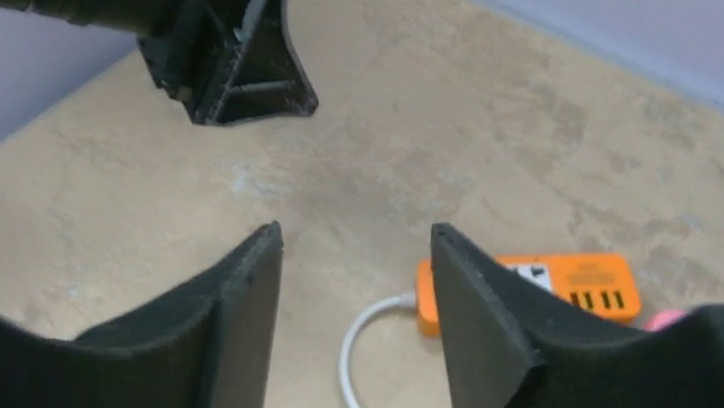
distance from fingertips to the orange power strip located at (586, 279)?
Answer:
approx 30.5 centimetres
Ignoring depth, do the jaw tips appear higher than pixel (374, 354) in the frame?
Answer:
yes
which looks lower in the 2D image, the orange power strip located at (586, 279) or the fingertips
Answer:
the orange power strip located at (586, 279)
